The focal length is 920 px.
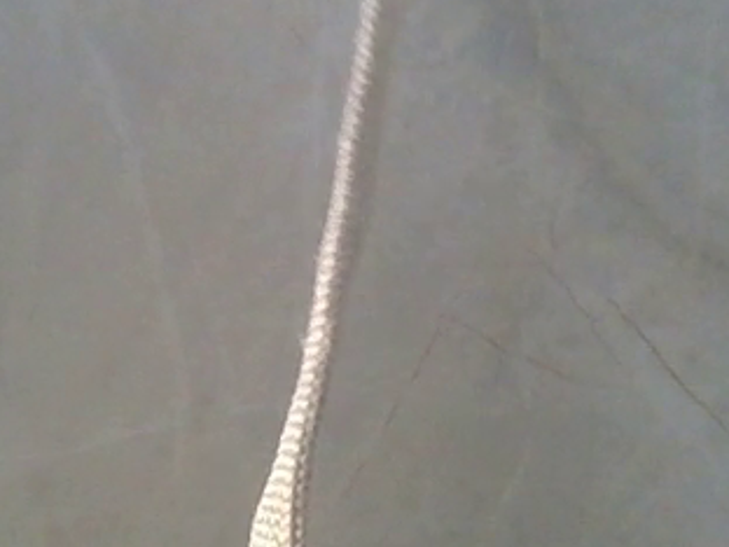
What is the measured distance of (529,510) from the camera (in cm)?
11.9

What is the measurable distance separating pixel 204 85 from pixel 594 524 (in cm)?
7.6

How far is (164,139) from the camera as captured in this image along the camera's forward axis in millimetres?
121

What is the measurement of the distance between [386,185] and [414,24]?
20 mm

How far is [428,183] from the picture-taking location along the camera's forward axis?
11.9cm

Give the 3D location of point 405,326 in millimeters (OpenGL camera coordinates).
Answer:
(5, -7, -120)

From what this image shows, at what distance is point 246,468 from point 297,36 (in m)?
0.057

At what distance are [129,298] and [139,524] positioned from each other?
0.103ft

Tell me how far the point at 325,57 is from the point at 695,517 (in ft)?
0.244

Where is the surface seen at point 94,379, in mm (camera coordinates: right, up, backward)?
(-37, -15, -122)

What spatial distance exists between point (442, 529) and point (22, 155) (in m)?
0.076

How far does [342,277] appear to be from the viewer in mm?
120

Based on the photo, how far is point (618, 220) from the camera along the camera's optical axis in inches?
4.65

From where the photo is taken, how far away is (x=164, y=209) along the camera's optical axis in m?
0.121

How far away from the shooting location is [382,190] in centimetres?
12.0

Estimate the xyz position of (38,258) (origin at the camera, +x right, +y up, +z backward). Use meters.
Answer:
(-0.045, 0.002, -0.122)

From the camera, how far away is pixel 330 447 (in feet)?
0.395

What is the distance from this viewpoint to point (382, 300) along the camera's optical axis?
0.120m
